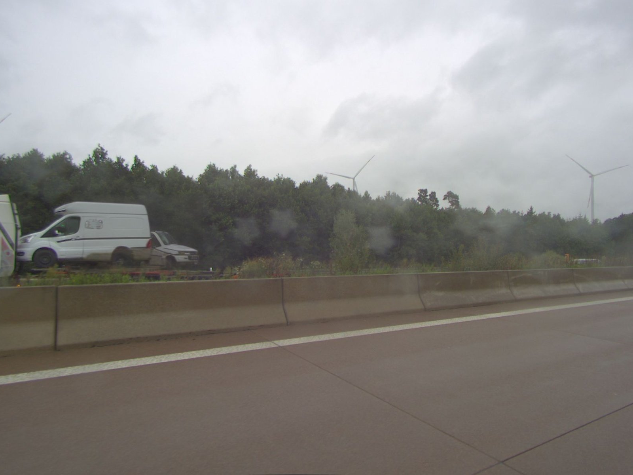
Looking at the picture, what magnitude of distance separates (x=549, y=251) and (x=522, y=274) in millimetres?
3264

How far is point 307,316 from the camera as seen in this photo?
7.16 m

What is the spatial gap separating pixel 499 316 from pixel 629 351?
97.9 inches

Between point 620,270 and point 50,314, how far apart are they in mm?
17836

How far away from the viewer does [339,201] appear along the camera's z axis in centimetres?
6751

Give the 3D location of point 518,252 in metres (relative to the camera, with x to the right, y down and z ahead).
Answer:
(6.54, 0.47, 12.94)

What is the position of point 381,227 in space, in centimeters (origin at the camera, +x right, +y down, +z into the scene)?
(1219, -189, 7399)

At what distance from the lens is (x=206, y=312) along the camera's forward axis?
6.20m

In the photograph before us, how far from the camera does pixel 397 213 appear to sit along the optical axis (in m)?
71.9

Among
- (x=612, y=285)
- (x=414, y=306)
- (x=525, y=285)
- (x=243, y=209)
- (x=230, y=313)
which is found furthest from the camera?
(x=243, y=209)

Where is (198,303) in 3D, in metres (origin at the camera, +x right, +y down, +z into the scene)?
(-1.91, 1.03, 6.22)

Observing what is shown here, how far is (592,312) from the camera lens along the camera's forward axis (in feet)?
28.5

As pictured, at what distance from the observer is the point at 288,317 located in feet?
22.9

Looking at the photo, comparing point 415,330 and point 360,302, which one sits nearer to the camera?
point 415,330

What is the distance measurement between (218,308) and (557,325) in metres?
6.19

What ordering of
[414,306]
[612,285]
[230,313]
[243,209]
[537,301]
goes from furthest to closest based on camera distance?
1. [243,209]
2. [612,285]
3. [537,301]
4. [414,306]
5. [230,313]

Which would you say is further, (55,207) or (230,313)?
(55,207)

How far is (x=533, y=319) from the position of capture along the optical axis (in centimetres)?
784

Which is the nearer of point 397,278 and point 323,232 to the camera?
point 397,278

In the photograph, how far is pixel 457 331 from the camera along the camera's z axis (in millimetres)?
6663

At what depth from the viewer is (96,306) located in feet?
17.7

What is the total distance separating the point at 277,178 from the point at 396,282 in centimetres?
5936

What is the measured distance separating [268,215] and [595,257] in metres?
47.2
